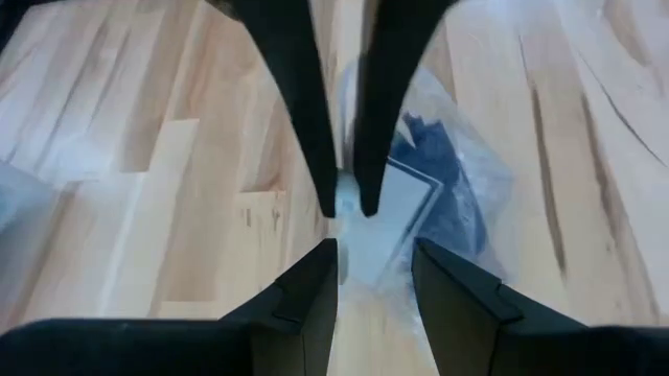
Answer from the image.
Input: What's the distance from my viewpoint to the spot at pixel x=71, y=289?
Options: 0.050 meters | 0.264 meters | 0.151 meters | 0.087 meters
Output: 0.264 meters
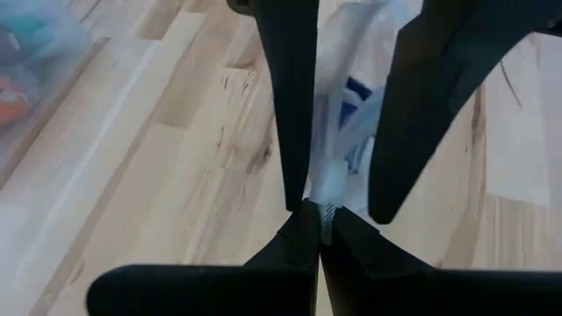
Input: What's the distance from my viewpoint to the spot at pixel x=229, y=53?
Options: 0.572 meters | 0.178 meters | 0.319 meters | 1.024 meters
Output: 0.319 meters
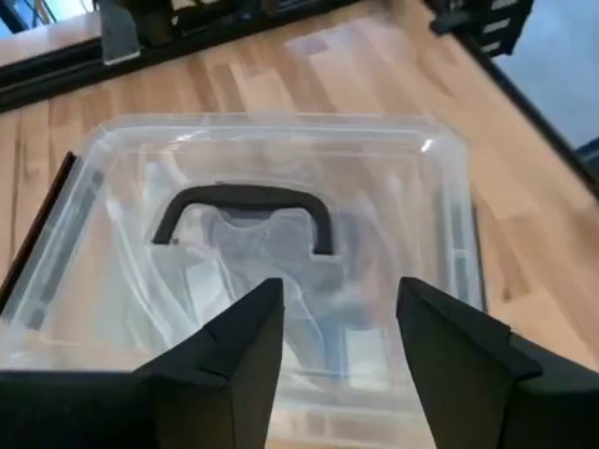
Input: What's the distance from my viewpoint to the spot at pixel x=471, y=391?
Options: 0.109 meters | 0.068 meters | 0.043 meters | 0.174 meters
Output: 0.068 meters
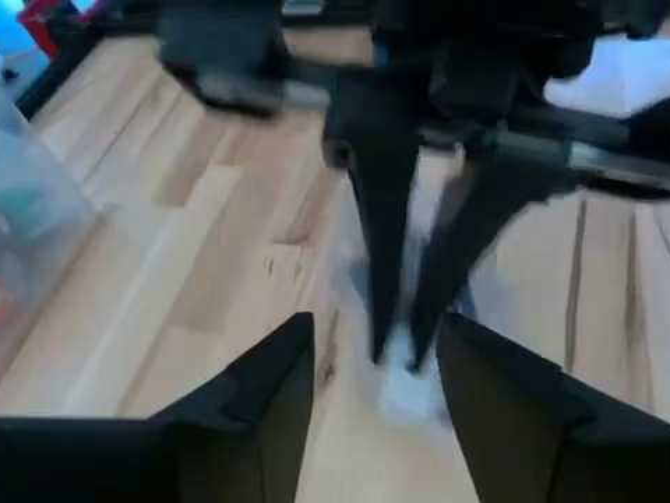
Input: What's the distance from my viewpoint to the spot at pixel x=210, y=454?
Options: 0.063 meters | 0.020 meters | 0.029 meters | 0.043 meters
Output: 0.043 meters
